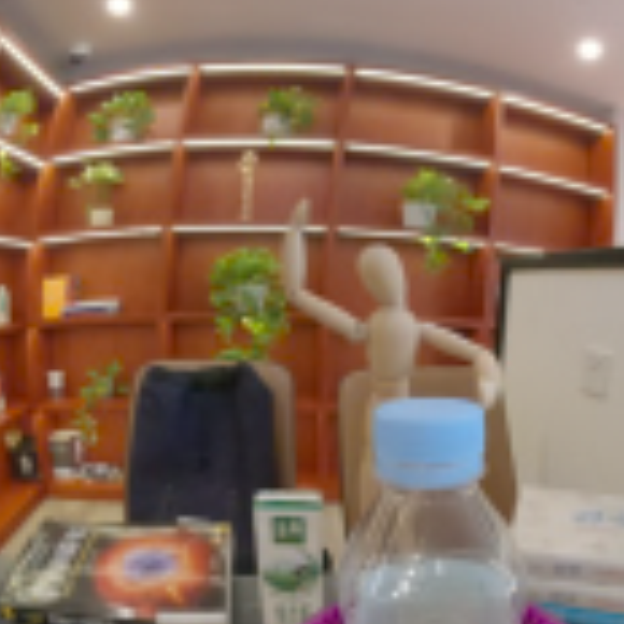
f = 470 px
How far off is the spot at pixel column 336, row 72 from whoever took this picture (m)?
2.21
Estimate, in the real 3D scene, the distance from the spot at pixel column 610, row 589 to the spot at pixel column 336, row 72. Measure in m.
2.43
The spot at pixel column 481, row 83 closer than 1.4 metres to the lens? (Y/N)
N
